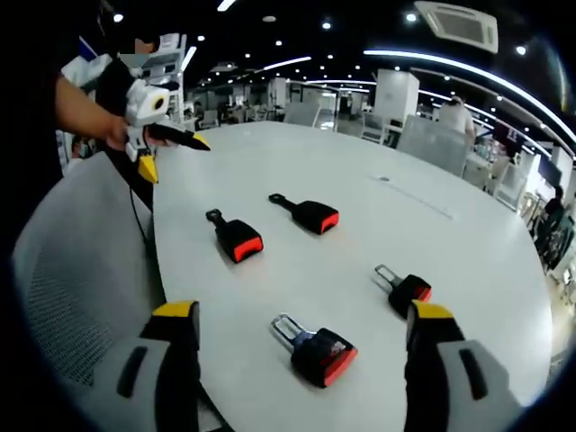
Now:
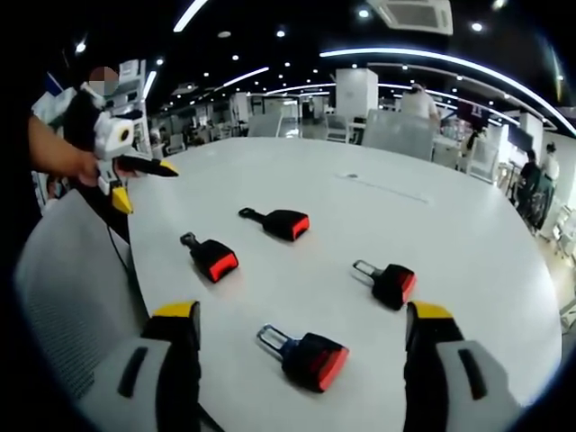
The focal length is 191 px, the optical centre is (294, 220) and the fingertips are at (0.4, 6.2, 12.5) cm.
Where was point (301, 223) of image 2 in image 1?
[331, 218]
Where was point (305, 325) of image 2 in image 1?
[322, 319]
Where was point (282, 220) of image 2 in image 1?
[312, 211]
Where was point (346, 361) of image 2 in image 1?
[354, 360]
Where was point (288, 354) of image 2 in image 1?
[299, 346]
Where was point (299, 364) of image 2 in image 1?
[309, 357]
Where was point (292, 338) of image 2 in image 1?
[305, 331]
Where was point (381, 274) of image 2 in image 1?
[400, 283]
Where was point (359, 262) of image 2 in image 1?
[381, 267]
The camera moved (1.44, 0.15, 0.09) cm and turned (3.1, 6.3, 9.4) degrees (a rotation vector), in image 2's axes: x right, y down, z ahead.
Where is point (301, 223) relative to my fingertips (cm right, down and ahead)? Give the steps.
Same point in image 1: (331, 218)
Lens distortion: small
Without the rotation = (331, 218) rotated by (-3.1, -6.3, -9.4) degrees = (310, 224)
Parallax in x = 310 - 301 = 9 px, too small to triangulate
Depth by eye ≈ 30.6 cm
Right of the camera = (x - centre x) * depth / focal length = (301 - 294) * 30.6 / 191 = 1.1 cm
Down from the camera = (y - centre y) * depth / focal length = (223 - 220) * 30.6 / 191 = 0.5 cm
From the fingertips = (right, down, depth) - fingertips = (1.1, 0.5, 30.6) - (0.4, 6.2, 12.5) = (0.7, -5.7, 18.1) cm
Between the fingers? no
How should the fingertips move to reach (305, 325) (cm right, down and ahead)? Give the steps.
Same point in image 1: (322, 319)
Lens distortion: too large to triangulate
Depth by eye ≈ 18.4 cm
Right of the camera ≈ 1.2 cm
Down from the camera ≈ 11.3 cm
From the fingertips = (right, down, depth) - fingertips = (1.2, 11.3, 18.4) - (0.4, 6.2, 12.5) = (0.8, 5.1, 5.9) cm
Between the fingers? no
